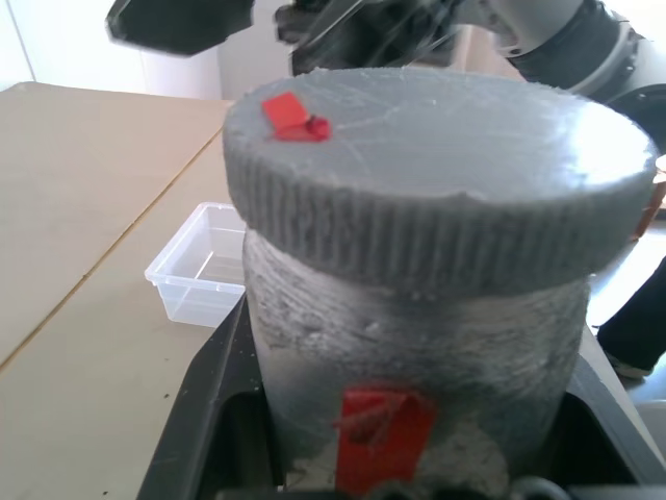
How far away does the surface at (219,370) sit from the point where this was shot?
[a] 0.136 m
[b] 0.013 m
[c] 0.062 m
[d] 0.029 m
c
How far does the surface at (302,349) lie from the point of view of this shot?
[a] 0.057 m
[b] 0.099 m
a
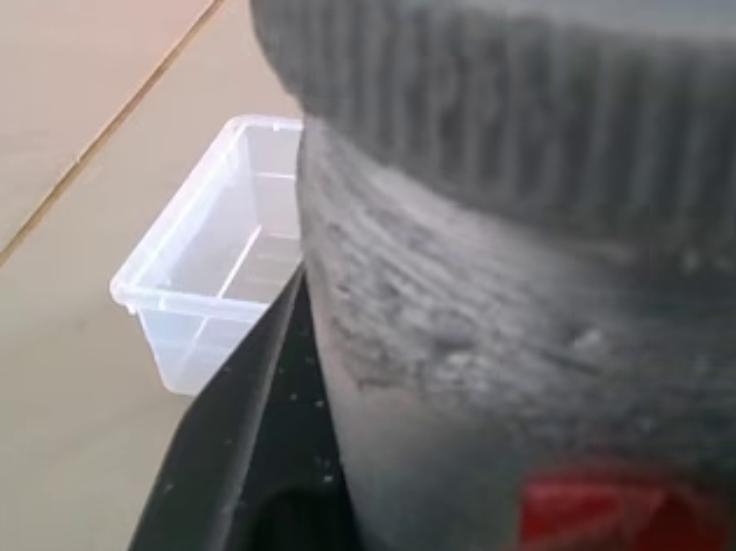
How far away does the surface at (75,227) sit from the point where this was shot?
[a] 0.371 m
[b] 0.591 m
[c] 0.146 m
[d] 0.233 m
a
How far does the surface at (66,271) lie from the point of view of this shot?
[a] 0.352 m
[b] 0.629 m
a
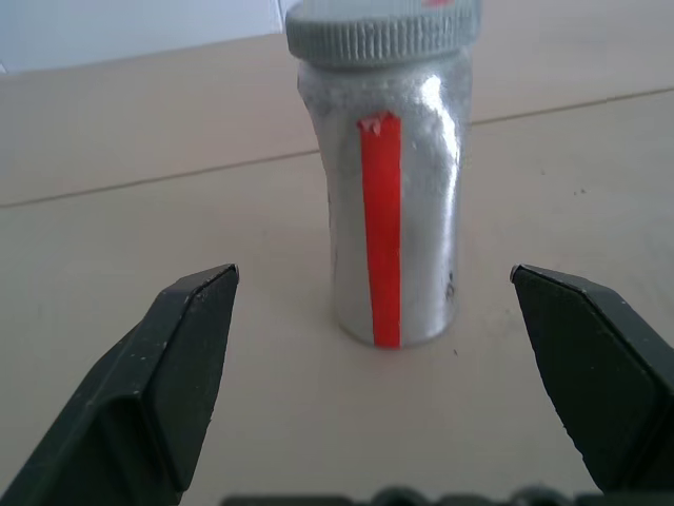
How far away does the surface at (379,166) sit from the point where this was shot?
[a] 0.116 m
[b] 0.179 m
a
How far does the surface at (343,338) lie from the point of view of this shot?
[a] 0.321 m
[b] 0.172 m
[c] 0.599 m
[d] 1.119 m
b
